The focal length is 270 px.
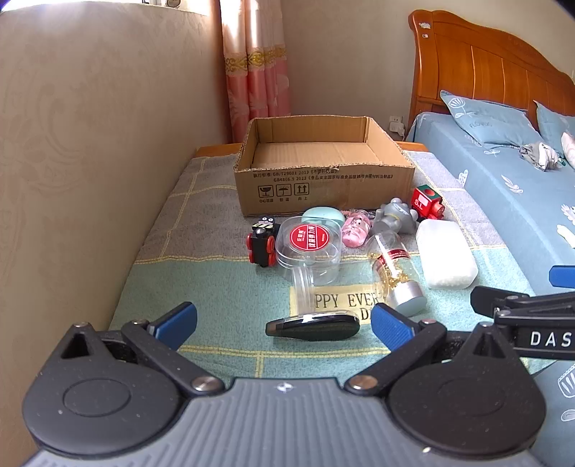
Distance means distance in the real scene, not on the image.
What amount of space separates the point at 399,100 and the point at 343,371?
1596mm

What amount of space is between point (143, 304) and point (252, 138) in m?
0.361

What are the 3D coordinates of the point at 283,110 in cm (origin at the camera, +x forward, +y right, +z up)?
(111.0, -0.3, 59.0)

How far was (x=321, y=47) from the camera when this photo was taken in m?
1.158

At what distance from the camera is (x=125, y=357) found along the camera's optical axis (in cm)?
8.3

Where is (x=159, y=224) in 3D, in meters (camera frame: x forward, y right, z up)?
(0.394, -0.200, 0.027)

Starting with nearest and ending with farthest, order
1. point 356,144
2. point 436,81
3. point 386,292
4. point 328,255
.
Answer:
point 386,292
point 328,255
point 356,144
point 436,81

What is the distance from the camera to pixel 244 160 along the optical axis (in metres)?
0.401

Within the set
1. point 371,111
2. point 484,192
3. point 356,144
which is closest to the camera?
point 356,144

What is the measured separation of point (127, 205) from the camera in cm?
32.9

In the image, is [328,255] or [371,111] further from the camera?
[371,111]

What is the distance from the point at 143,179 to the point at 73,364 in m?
0.377

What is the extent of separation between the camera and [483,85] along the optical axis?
1026 mm

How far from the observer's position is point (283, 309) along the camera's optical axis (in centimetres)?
27.9

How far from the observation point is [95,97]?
8.99 inches

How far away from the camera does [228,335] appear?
0.257m

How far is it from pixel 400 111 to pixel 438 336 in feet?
5.485

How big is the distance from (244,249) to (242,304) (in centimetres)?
8.4

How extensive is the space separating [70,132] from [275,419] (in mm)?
312

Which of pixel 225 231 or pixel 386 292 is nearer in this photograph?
pixel 386 292

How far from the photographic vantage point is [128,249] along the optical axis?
33.0 centimetres

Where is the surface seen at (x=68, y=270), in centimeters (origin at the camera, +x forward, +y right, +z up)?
(20.8, -22.3, -3.0)

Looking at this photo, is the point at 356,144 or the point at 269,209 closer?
the point at 269,209
